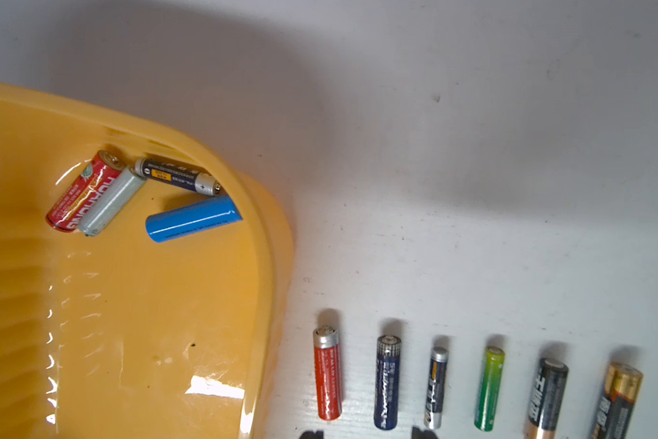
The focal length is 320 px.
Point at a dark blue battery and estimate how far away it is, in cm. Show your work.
Location: (389, 344)
Opposite edges: (385, 430), (389, 335)
Size in the image = sqrt((389 - 385)**2 + (430 - 335)**2) = 95 px
True size ~ 4.9 cm
Distance = focal length * true size / size in the image = 320 * 4.9 / 95 = 16.5 cm
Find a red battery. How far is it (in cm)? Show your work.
Location: (105, 166)
Opposite edges: (55, 228), (114, 155)
Size in the image = sqrt((114 - 55)**2 + (228 - 155)**2) = 94 px
True size ~ 5.0 cm
Distance = focal length * true size / size in the image = 320 * 5.0 / 94 = 17.0 cm
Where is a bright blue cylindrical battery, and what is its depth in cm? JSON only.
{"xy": [195, 218], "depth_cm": 16.4}
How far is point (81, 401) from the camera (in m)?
0.199
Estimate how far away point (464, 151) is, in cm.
16.3
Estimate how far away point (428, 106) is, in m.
0.161
